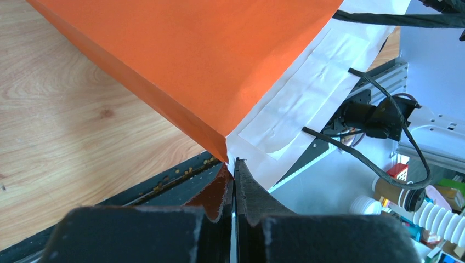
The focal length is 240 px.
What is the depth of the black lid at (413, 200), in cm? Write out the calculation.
Physical size ≈ 5.5 cm
Opposite edges: (405, 200), (423, 200)
Size in pixels = 423 − 405 = 18 px
Depth = focal length × physical size ÷ size in pixels = 240 × 5.5 ÷ 18 = 73.3 cm
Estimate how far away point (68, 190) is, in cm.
30.9
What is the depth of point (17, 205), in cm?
28.4
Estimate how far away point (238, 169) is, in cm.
11.9
